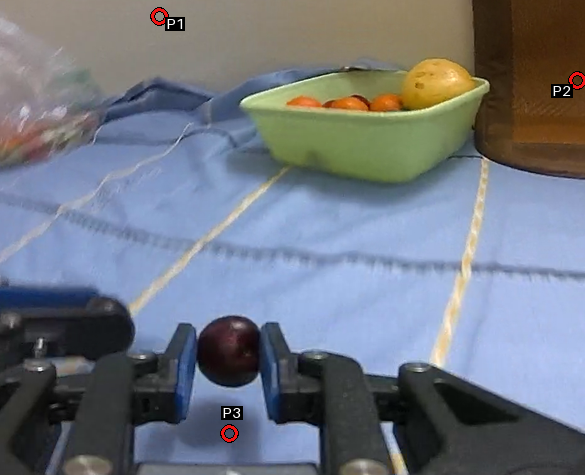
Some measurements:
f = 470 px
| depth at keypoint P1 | 47 cm |
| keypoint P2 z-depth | 33 cm |
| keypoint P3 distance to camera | 17 cm |
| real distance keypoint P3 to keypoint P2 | 38 cm |
